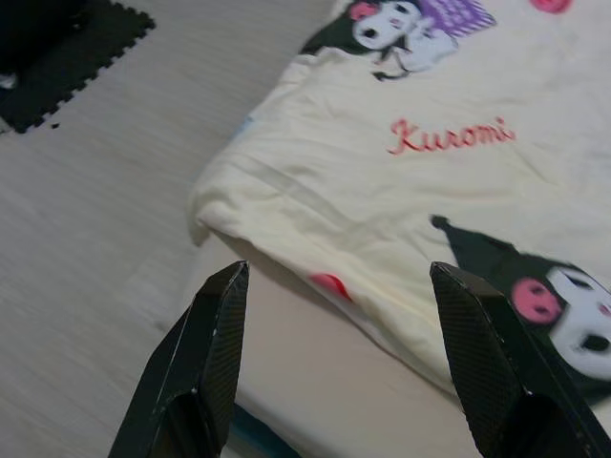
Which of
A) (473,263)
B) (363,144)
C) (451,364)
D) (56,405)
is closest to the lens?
(451,364)

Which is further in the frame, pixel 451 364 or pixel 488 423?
pixel 451 364

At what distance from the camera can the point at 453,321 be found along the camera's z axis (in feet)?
0.32

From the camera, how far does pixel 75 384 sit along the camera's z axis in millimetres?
779

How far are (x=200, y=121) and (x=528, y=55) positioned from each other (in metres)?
0.79

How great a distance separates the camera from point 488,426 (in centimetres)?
7.7

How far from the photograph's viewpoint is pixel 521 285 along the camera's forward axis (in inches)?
14.22

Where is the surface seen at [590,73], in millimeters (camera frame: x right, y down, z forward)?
(357, -193, 487)

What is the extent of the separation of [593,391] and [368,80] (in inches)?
15.67

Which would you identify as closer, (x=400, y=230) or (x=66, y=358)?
(x=400, y=230)

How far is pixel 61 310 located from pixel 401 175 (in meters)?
0.78

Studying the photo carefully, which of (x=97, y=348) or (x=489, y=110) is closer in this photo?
(x=489, y=110)

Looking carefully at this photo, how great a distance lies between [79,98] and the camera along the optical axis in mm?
1080

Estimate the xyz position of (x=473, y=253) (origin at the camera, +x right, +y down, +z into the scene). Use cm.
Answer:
(16.3, 2.5, 37.8)

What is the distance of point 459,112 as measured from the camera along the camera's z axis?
46.2 centimetres

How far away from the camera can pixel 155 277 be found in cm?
84.8

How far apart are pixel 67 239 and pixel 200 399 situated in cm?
97.0

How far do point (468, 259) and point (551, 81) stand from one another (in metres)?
0.28

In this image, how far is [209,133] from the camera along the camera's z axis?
1021 mm

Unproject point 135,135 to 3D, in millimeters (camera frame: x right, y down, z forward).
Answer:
(-447, -243, 1016)

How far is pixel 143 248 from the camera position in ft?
2.86

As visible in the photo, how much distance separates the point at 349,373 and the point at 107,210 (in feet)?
2.50

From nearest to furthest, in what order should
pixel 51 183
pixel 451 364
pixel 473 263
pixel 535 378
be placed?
pixel 535 378
pixel 451 364
pixel 473 263
pixel 51 183
